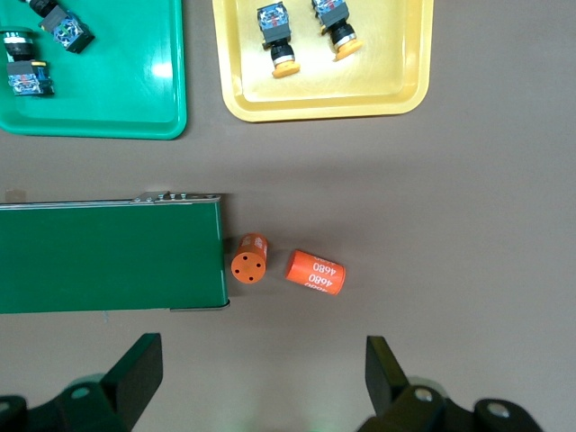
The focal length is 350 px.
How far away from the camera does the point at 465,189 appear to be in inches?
20.15

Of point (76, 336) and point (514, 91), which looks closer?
point (514, 91)

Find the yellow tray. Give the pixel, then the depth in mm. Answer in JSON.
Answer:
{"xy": [324, 102], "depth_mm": 465}

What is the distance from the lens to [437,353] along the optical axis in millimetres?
595

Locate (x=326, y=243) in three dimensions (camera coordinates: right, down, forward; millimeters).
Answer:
(55, 40, 533)

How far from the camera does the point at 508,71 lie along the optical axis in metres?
0.47

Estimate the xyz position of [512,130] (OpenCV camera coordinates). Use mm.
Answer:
(314, -124, 488)

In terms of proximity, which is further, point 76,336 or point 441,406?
point 76,336

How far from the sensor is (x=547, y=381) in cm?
61.7

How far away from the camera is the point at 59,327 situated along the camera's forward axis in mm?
567

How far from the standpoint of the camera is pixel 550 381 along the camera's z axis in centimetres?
61.7

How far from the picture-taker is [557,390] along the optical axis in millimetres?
623

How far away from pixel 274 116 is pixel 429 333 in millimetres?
434

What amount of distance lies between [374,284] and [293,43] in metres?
0.37

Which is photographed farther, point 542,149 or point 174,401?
point 174,401

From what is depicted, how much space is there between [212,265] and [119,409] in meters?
0.36

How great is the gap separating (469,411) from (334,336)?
1.630 feet

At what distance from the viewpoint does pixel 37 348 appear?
1.896ft
